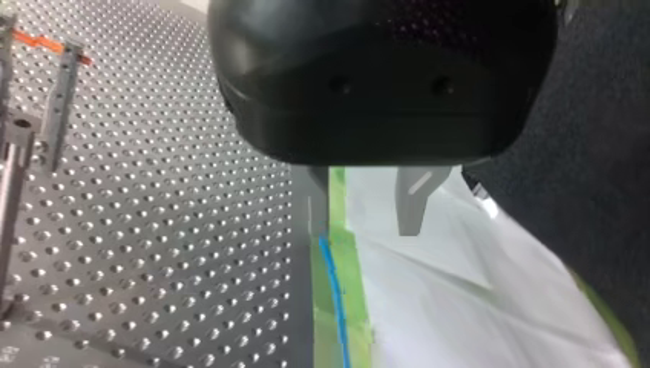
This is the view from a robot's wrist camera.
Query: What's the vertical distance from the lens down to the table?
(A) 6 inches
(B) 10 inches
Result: (B) 10 inches
